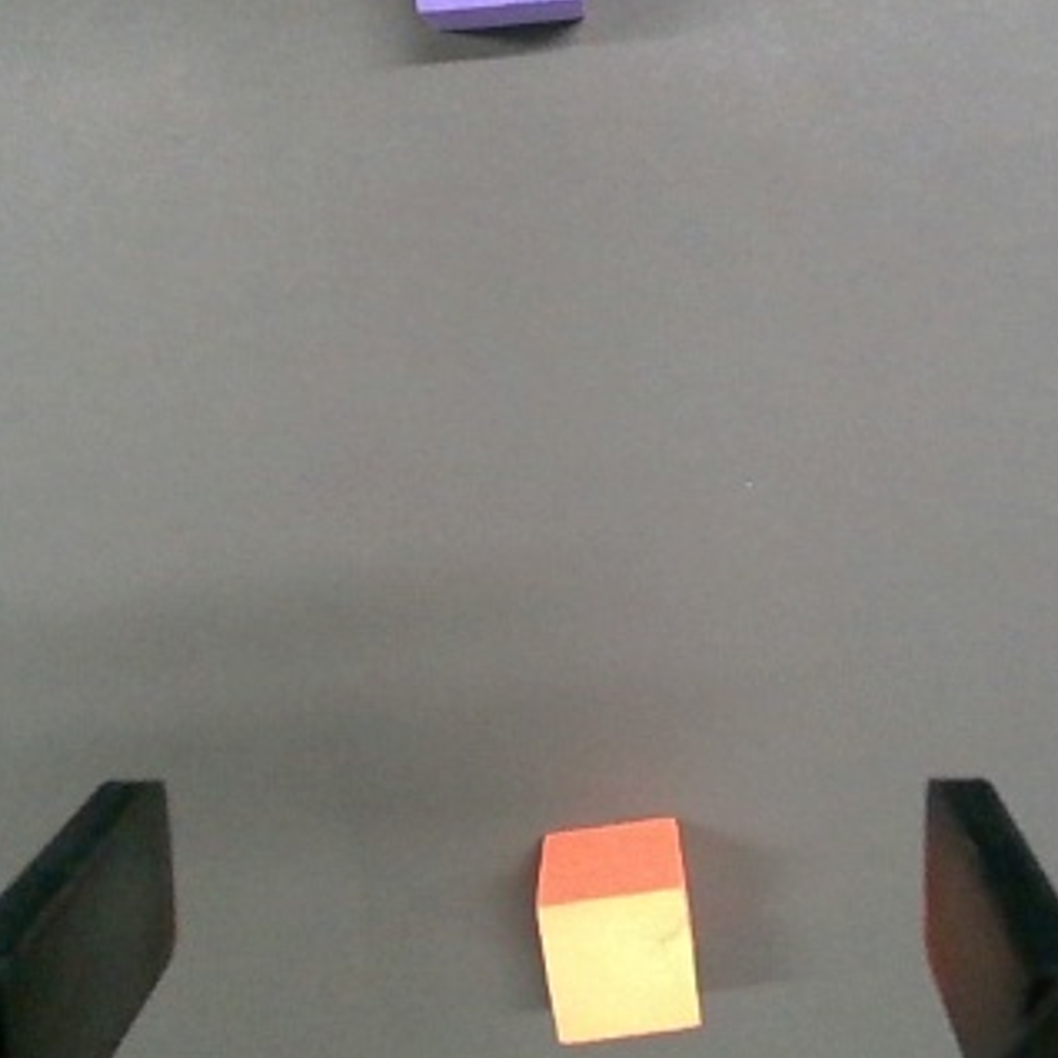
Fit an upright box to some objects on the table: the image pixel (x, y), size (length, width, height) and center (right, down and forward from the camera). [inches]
- orange cube: [613, 913], [2.8, 2.4, 2.2], [1.5, 6.6, 22.8] in

